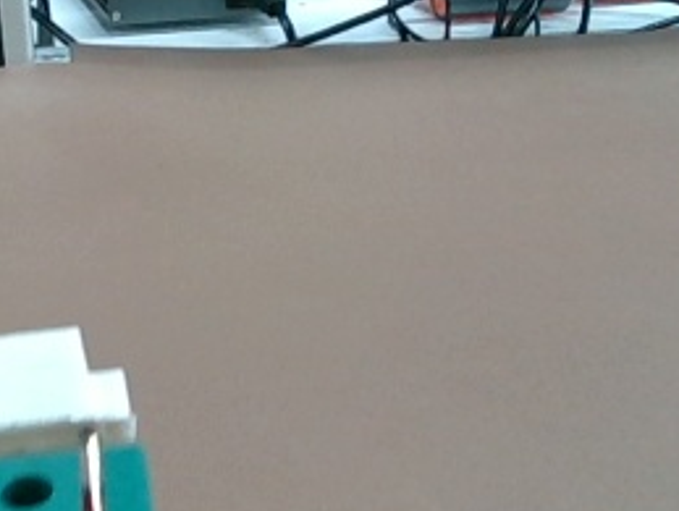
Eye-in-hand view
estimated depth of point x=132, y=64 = 52 cm
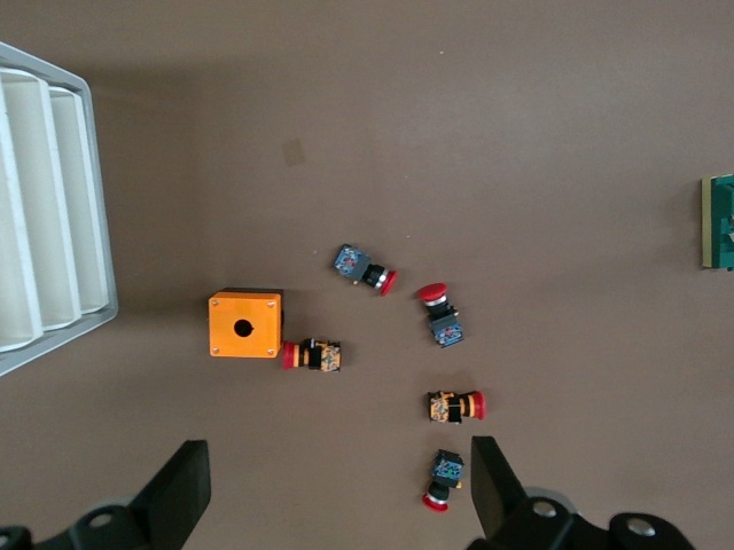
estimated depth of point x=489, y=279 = 59 cm
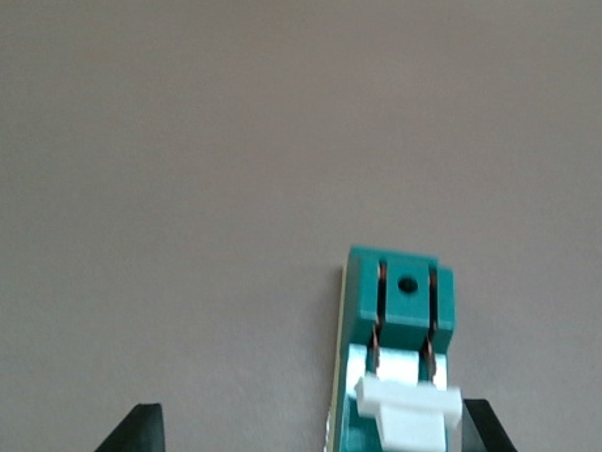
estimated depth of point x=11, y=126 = 28 cm
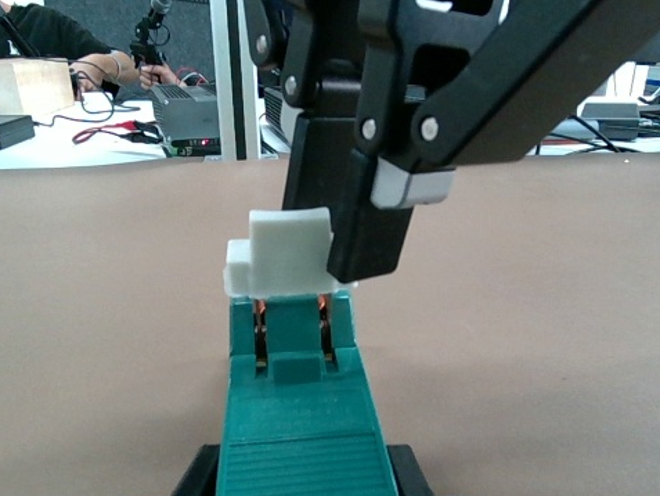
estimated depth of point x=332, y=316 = 17 cm
